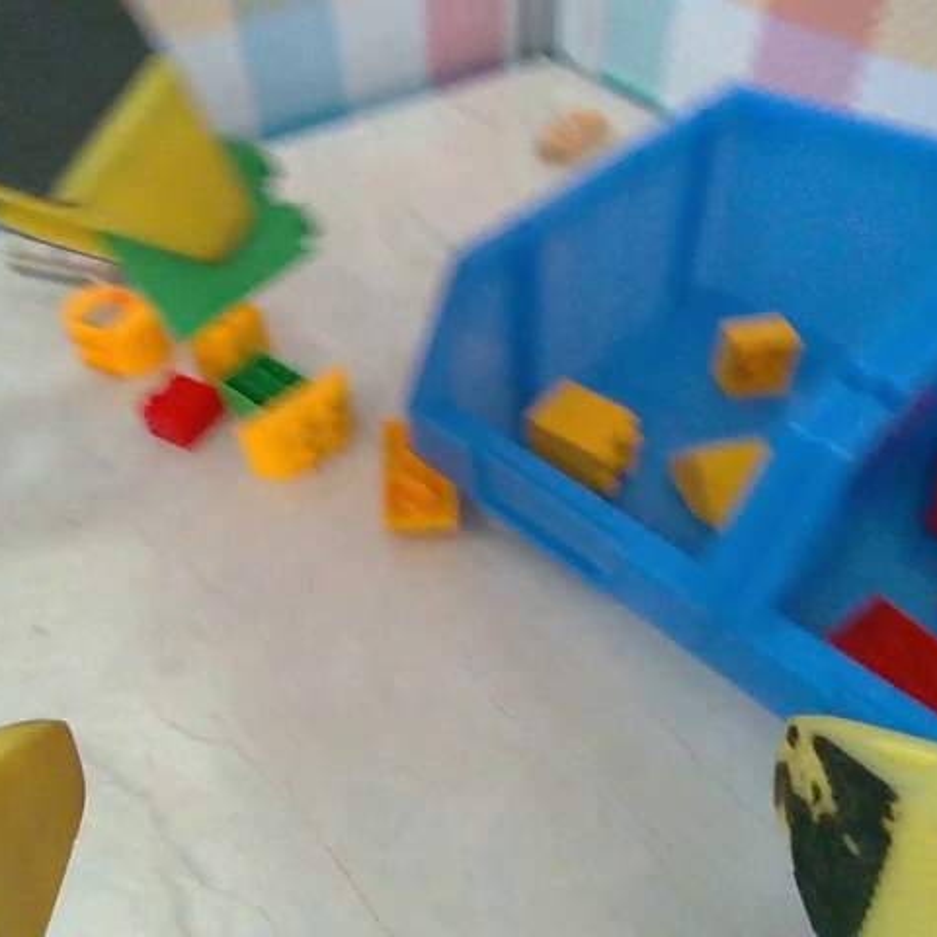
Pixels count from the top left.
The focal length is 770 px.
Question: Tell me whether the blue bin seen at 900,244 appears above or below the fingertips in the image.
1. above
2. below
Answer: 1

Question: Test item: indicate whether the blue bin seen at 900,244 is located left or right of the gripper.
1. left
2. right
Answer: 2

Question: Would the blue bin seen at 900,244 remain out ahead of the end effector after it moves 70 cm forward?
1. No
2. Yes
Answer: 1

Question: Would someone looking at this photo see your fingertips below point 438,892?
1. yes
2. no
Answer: 2

